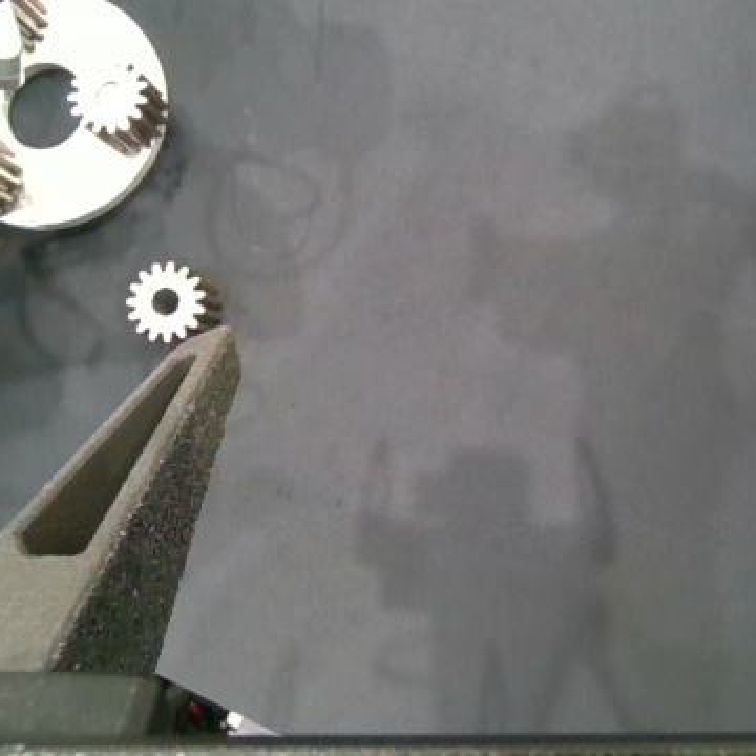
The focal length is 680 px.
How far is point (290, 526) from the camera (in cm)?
36.7
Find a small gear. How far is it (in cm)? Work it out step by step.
Pixel: (173, 303)
Edge pixels: (129, 319), (208, 284)
Span in pixels = √((208 - 129)² + (319 - 284)²) = 86 px
Actual span ≈ 4.4 cm
Depth = focal length · actual span / span in pixels = 680 · 4.4 / 86 = 34.8 cm
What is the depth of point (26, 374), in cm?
38.1
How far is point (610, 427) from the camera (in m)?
0.361
